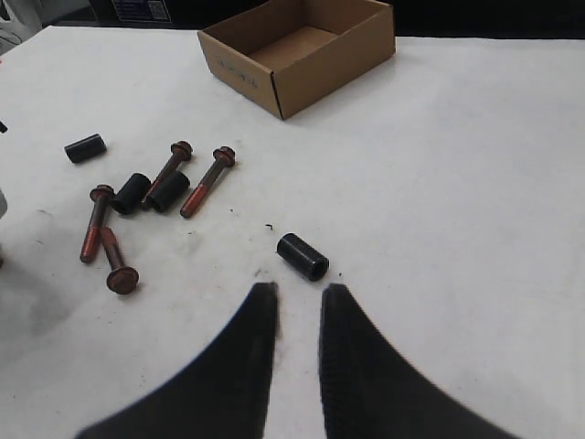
The camera is separated from the lone sleeve @ column 303, row 256 by 28.3 centimetres.
From the lens, the spot at column 481, row 367 is about 22.8 centimetres away.
A string stretched from the lone sleeve @ column 303, row 256 to the spot at column 228, row 42 would measure 32.8 centimetres.
The distance from the camera to the spot at column 371, row 225 comes out to 31.1 centimetres.
Relative to the camera, the spot at column 228, row 42 sits at a depth of 51.6 centimetres.
From the camera's viewpoint, the closer of the spot at column 557, row 393 and the spot at column 490, row 247 is the spot at column 557, row 393.
Between the spot at column 392, row 271 and the spot at column 385, row 176, the one closer to the camera is the spot at column 392, row 271.
